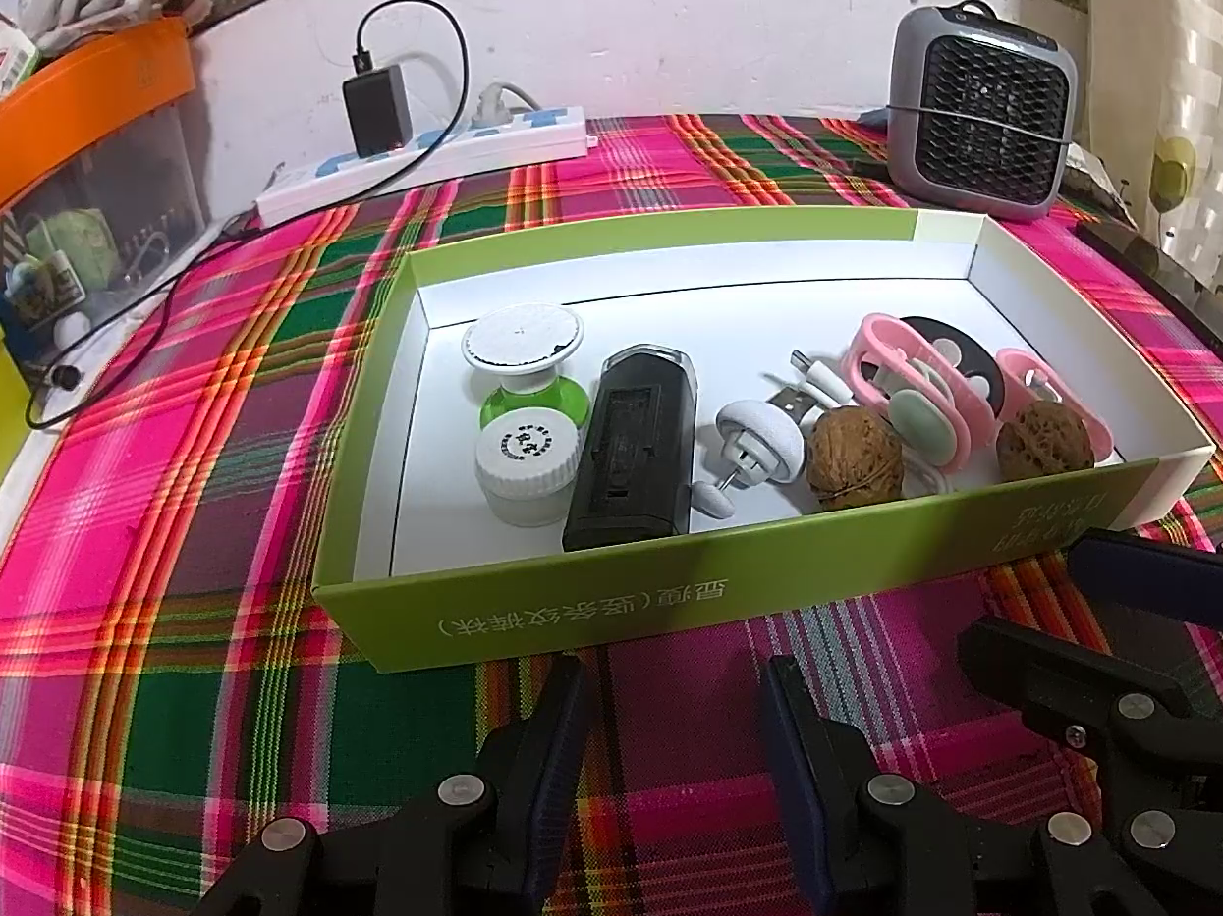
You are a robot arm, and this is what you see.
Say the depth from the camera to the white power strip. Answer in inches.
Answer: about 13.8in
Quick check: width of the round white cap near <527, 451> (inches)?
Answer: about 1.0in
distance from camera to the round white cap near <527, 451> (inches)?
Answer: about 5.8in
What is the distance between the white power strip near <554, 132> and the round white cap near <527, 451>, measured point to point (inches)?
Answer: about 12.9in
